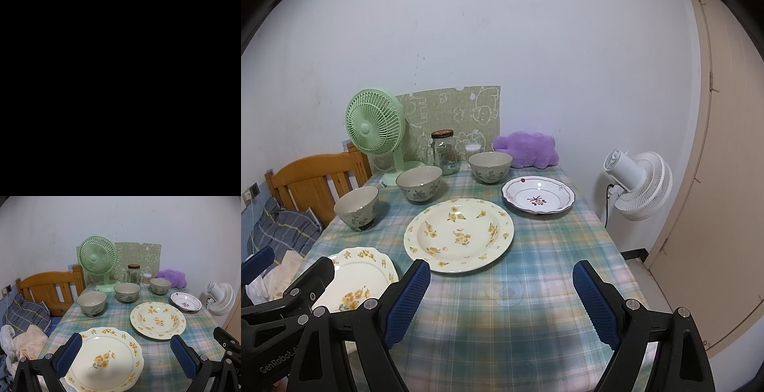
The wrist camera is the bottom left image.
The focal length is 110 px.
How much is the distance from the scalloped plate @ (106, 362) to the red-trimmed plate @ (186, 301)?
A) 72.0 centimetres B) 48.5 centimetres
Answer:
B
How much is the distance from the round yellow-flowered plate @ (158, 320) to the plaid tablecloth @ (159, 364)?
A) 8.3 centimetres B) 17.8 centimetres C) 12.2 centimetres D) 5.7 centimetres
Answer:
B
How much is the distance from pixel (136, 300) to pixel (136, 337)?
A) 53.2 centimetres B) 23.1 centimetres C) 35.1 centimetres
Answer:
B
How much is the distance from pixel (104, 375) to pixel (108, 294)?
A) 67.0 centimetres B) 43.2 centimetres
Answer:
B
How much is the distance from pixel (40, 286) to pixel (134, 215)?
A) 98.0 centimetres B) 47.6 centimetres
Answer:
A
So which is further, the scalloped plate @ (106, 362) or the round yellow-flowered plate @ (158, 320)?
A) the scalloped plate B) the round yellow-flowered plate
Answer:
B
Between the red-trimmed plate @ (186, 301) and the plaid tablecloth @ (159, 364), which is nearer the lens?
A) the plaid tablecloth B) the red-trimmed plate
Answer:
A
closest to cam between pixel (136, 300) and pixel (40, 286)?
A) pixel (40, 286) B) pixel (136, 300)
Answer:
B
